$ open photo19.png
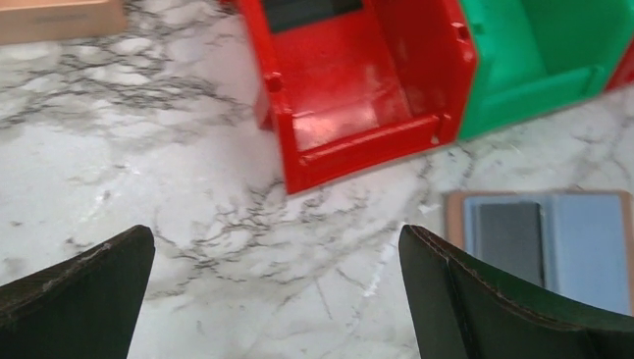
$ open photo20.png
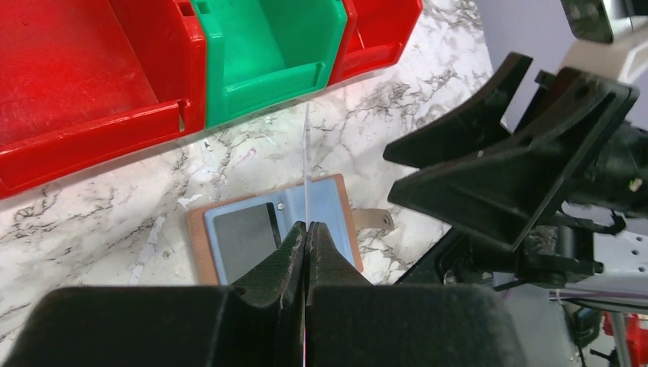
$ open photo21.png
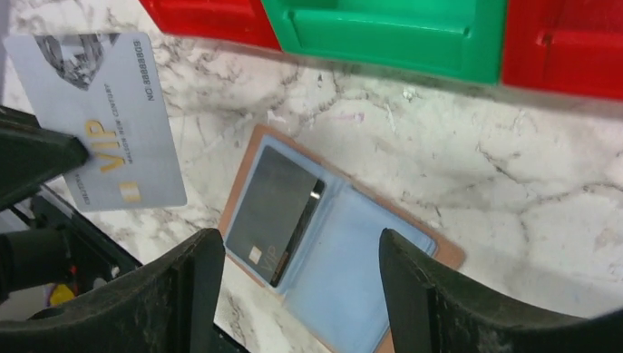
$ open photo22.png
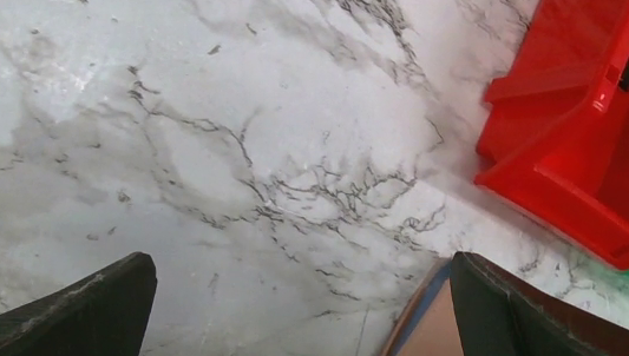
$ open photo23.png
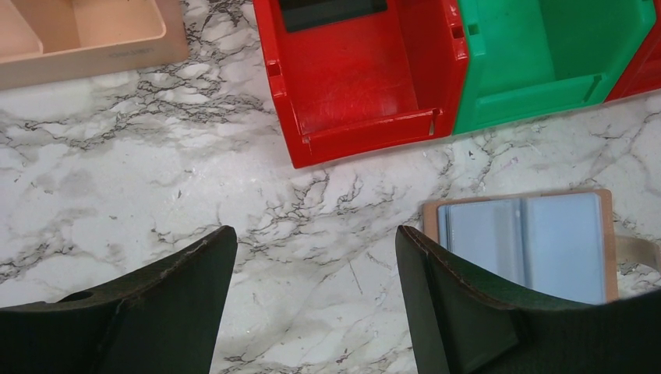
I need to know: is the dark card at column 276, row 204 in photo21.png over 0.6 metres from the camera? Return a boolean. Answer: false
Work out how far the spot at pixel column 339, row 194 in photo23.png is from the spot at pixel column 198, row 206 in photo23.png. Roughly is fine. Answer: 0.11 metres
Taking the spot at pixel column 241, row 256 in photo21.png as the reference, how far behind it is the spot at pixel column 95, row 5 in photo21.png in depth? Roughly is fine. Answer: 0.12 metres
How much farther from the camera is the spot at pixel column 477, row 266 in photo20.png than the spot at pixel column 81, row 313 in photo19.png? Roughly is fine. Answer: 0.37 metres
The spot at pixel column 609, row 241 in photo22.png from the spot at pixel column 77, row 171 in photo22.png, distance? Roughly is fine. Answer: 0.27 metres
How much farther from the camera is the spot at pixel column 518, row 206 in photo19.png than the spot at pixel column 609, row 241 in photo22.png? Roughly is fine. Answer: 0.04 metres
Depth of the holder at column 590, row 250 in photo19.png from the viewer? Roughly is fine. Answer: 0.33 metres
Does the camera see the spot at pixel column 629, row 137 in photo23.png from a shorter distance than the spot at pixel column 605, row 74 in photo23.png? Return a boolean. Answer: false
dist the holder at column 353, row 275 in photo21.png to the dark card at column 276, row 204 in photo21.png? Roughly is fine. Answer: 0.07 metres
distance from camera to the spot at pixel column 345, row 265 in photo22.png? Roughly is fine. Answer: 0.26 metres
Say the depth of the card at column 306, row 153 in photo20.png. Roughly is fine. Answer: 0.31 metres
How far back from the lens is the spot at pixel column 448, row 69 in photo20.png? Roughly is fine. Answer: 0.51 metres
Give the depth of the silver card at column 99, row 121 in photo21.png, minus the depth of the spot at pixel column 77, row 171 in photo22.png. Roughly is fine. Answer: -0.04 metres
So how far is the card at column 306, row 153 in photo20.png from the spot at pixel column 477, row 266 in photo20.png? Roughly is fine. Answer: 0.32 metres
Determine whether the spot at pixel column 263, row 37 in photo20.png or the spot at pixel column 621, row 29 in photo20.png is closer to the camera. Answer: the spot at pixel column 621, row 29 in photo20.png
